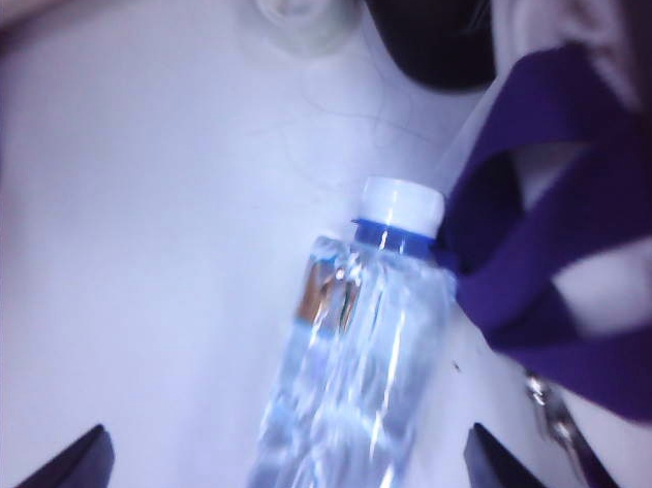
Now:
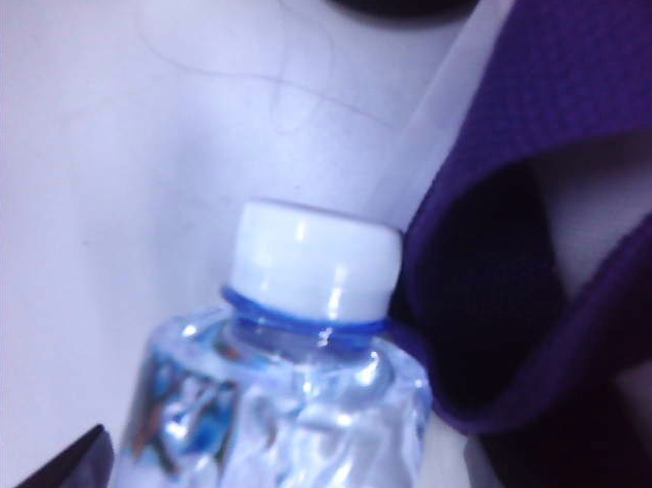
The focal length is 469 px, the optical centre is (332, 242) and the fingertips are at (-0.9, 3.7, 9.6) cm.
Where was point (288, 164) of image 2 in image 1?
[379, 165]
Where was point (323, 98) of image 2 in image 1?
[402, 130]
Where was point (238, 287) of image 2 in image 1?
[364, 215]
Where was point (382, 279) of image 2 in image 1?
[437, 216]
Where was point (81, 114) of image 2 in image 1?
[257, 133]
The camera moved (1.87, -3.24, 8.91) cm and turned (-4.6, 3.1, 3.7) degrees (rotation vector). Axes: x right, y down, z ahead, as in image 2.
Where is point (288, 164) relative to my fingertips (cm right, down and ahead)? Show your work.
Same point in image 1: (379, 165)
Lens distortion: small
Corrected for the turn = (379, 165) rotated by (4.6, -3.1, -3.7) degrees = (348, 124)
Shift in x = 348 - 288 = 60 px
Pixels from centre = 348 - 332 = 16 px
Depth = (focal length · move right - pixels from centre · move ahead) / shift = (469 · 1.87 - 16 · 8.91) / 60 = (877.03 - 142.56) / 60 = 734.47 / 60 = 12.2 cm
Right of the camera = (x - centre x) · depth / focal length = (288 - 332) · 12.2 / 469 = -1.1 cm
Down from the camera = (y - centre y) · depth / focal length = (164 - 242) · 12.2 / 469 = -2.0 cm
From the fingertips = (right, down, depth) - fingertips = (-1.1, -2.0, 12.2) - (-0.9, 3.7, 9.6) = (-0.2, -5.7, 2.6) cm
Is that point where the fingertips would close? no
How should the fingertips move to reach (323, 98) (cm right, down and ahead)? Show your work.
Same point in image 1: (402, 130)
Lens distortion: small
Corrected for the turn = (402, 130) rotated by (4.6, -3.1, -3.7) degrees = (369, 87)
Shift in x = 369 - 323 = 46 px
Pixels from centre = 369 - 332 = 37 px
Depth = (focal length · move right - pixels from centre · move ahead) / shift = (469 · 1.87 - 37 · 8.91) / 46 = (877.03 - 329.67) / 46 = 547.36 / 46 = 11.9 cm
Right of the camera = (x - centre x) · depth / focal length = (323 - 332) · 11.9 / 469 = -0.2 cm
Down from the camera = (y - centre y) · depth / focal length = (98 - 242) · 11.9 / 469 = -3.7 cm
From the fingertips = (right, down, depth) - fingertips = (-0.2, -3.7, 11.9) - (-0.9, 3.7, 9.6) = (0.7, -7.4, 2.3) cm
Is that point where the fingertips would close? no
